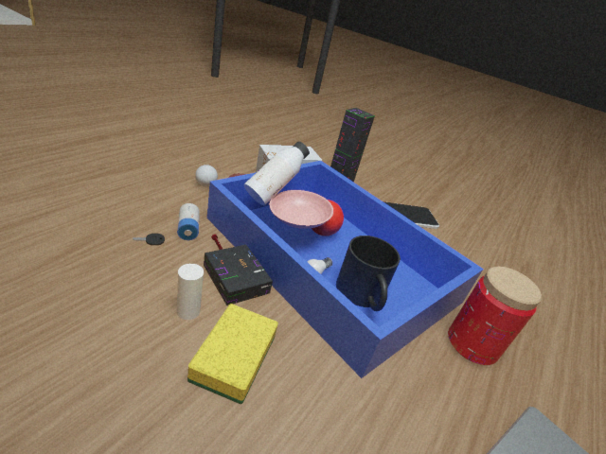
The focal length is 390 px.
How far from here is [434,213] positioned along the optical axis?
0.89 metres

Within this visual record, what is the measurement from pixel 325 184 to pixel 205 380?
48.3 cm

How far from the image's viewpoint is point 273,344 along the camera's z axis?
0.50m

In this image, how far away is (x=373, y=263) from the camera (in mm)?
629

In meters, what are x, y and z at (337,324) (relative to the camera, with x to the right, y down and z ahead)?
(0.044, 0.124, 0.495)

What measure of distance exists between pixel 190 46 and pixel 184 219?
135.7cm

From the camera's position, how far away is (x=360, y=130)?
776 mm

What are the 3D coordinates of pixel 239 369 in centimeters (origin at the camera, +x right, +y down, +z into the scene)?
(-7.0, 15.6, 42.7)

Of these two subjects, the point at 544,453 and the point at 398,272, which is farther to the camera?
the point at 398,272

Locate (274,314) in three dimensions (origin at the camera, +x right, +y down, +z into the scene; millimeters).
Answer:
(-40, 121, 542)

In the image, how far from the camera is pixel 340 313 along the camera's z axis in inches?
19.10

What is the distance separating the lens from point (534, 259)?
0.81 m

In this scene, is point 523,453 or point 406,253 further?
point 406,253

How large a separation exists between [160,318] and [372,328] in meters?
0.27

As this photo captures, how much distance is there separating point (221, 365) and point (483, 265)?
21.80 inches

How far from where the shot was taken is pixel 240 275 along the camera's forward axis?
0.55 m

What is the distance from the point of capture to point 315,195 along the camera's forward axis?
690 millimetres

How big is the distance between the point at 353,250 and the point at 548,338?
34.2 cm

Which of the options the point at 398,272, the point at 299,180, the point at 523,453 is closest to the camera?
the point at 523,453

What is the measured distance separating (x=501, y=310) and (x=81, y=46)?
153.9 cm

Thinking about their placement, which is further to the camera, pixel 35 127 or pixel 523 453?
pixel 35 127

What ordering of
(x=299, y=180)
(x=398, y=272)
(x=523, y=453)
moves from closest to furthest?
(x=523, y=453) < (x=398, y=272) < (x=299, y=180)

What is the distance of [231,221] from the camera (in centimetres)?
63.2
